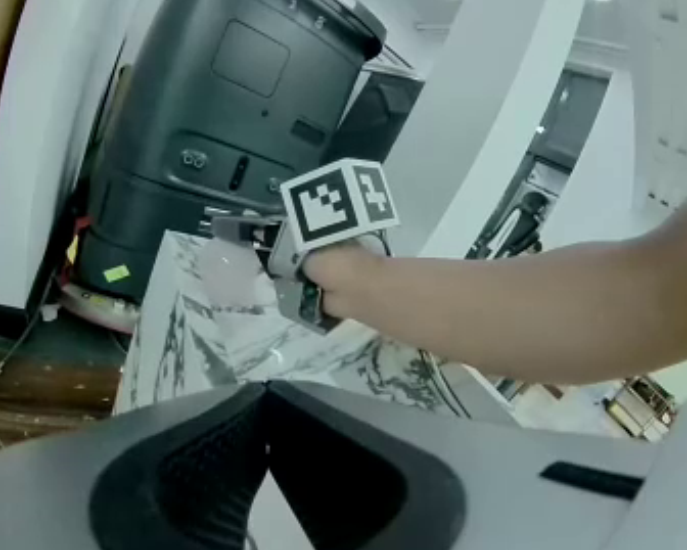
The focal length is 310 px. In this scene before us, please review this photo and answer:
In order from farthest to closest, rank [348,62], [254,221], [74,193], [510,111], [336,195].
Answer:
[74,193] → [348,62] → [510,111] → [254,221] → [336,195]

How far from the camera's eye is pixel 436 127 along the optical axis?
28.76 inches

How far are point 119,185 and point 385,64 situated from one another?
1.005 meters

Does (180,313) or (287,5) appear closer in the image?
(180,313)

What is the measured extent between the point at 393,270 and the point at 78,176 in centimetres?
137.4

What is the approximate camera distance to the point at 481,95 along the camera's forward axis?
25.52 inches

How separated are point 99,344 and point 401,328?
2.630 feet

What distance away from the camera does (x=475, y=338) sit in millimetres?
249

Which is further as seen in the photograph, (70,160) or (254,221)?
(70,160)

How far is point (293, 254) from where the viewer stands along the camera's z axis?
0.899 feet

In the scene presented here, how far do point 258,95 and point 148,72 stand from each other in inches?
9.87

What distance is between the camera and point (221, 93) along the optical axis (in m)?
0.546

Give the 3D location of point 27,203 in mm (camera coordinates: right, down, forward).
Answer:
(-572, -121, 368)

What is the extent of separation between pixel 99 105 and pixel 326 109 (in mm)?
1041

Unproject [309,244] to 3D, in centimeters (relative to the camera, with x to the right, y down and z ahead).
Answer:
(-2.8, -2.6, 26.5)

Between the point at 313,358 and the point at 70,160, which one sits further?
the point at 70,160

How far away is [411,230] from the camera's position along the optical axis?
757mm

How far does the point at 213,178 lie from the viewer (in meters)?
0.644

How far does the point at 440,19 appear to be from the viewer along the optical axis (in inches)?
203.49

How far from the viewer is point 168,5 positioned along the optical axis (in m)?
0.431

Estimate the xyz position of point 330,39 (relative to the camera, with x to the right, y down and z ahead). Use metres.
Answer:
(-0.004, -0.558, 0.623)

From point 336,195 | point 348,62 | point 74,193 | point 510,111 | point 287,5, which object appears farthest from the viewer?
point 74,193

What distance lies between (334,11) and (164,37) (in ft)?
1.266
